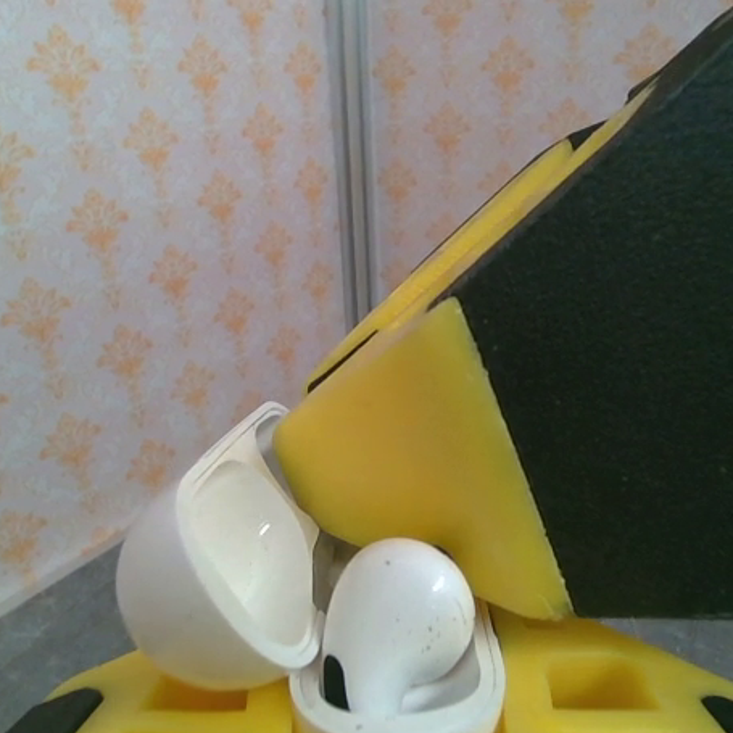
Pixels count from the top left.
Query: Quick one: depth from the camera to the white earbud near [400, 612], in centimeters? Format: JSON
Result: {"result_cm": 6.6}
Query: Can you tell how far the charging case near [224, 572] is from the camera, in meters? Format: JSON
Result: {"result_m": 0.064}
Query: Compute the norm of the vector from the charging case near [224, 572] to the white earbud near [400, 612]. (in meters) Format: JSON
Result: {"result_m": 0.019}
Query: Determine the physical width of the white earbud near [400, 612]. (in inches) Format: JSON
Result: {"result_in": 0.6}
